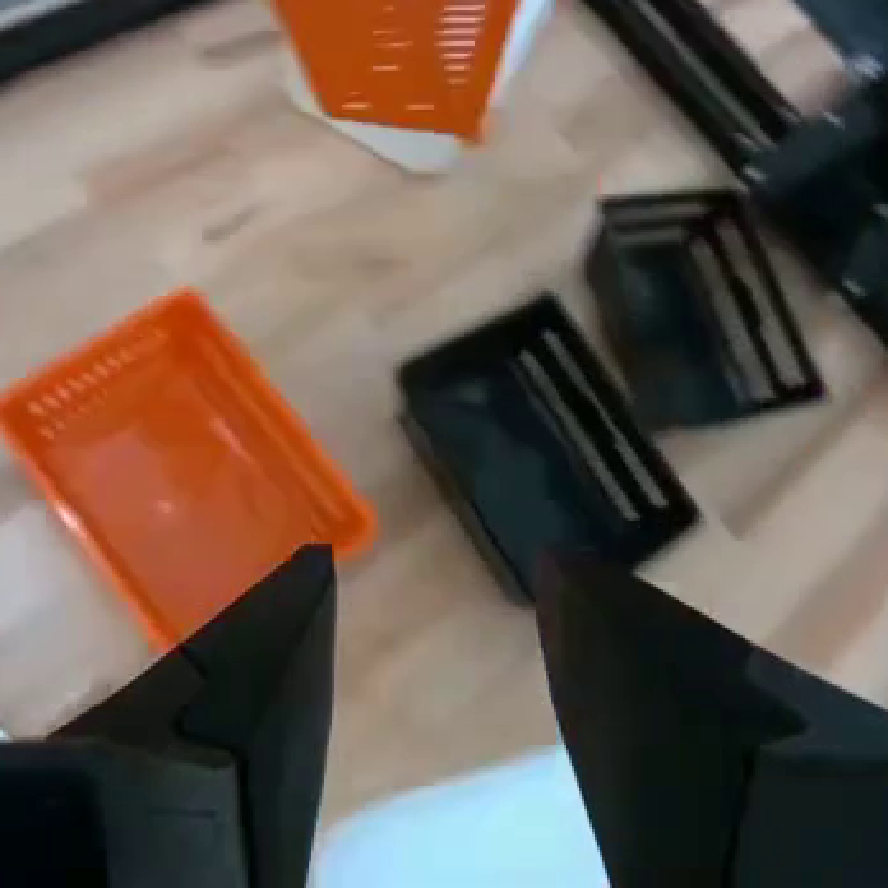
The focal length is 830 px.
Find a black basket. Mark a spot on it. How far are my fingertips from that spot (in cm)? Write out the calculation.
Where the fingertips would meet: at (436, 582), depth: about 11.0 cm
Black basket: at (700, 327), depth: about 55.9 cm
Ahead = object depth - fingertip depth = 55.9 - 11.0 = 44.9 cm
Right of the fingertips: about 22.1 cm
Down from the fingertips: about -9.4 cm
Distance = sqrt(ahead^2 + right^2 + down^2) = sqrt(44.9^2 + 22.1^2 + (-9.4)^2) = 50.9 cm
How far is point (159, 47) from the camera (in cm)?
52.6
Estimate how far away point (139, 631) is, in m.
0.411
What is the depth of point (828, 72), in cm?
69.2
